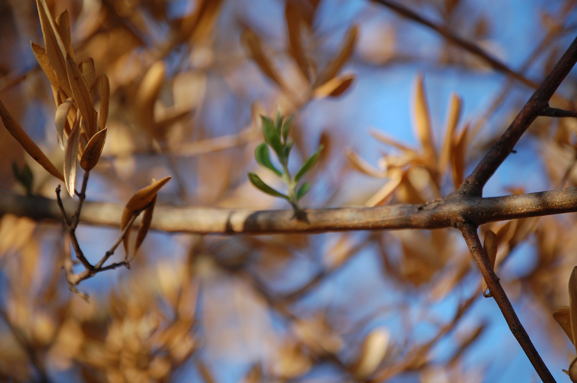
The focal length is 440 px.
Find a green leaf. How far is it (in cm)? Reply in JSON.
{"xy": [272, 136], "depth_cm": 19.8}
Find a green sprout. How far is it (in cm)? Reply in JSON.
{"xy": [283, 153], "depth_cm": 20.3}
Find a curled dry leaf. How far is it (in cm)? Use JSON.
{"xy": [423, 123], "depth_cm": 24.1}
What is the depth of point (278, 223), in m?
0.196
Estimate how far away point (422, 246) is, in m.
0.307
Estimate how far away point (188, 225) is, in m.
0.213
